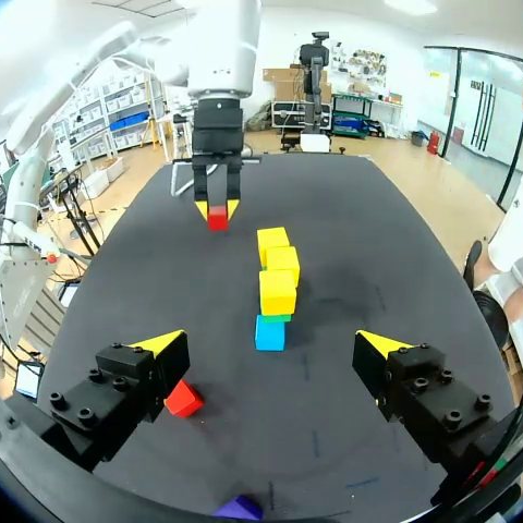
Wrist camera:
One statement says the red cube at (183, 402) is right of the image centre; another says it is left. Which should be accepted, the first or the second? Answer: the second
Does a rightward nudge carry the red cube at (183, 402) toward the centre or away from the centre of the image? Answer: toward the centre
